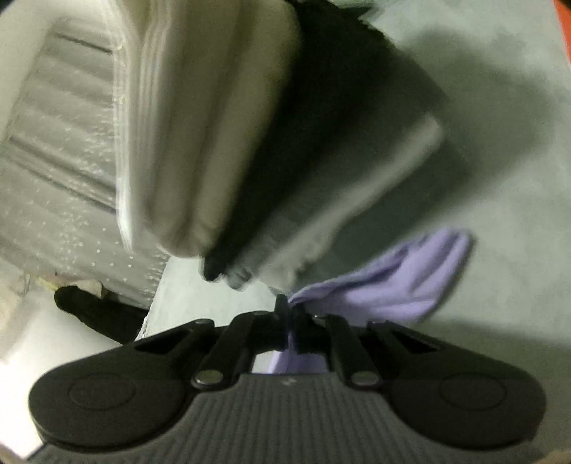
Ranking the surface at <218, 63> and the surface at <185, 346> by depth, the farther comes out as the surface at <218, 63>.
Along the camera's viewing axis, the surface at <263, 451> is 36 mm out.
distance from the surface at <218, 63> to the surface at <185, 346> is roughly 122 mm
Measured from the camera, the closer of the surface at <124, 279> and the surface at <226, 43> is the surface at <226, 43>.
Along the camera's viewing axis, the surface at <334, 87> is 103 mm out.
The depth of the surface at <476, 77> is 138 mm.
